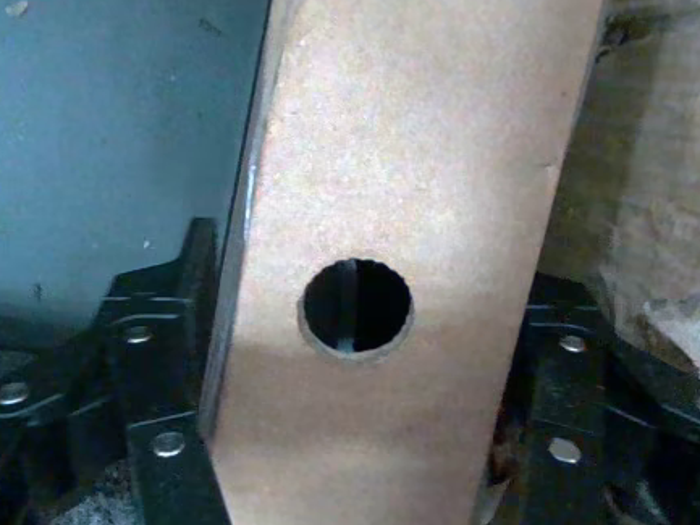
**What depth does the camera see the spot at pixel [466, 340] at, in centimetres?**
I'd estimate 12.2 cm.

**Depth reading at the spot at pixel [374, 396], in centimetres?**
About 12.3 cm from the camera.

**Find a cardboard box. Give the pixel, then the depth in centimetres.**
[422, 159], 11.4 cm

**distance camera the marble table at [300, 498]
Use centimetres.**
I can't spot any marble table.

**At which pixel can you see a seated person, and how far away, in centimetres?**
There isn't a seated person in this view.

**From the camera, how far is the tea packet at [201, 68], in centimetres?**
The camera can't see the tea packet from here.

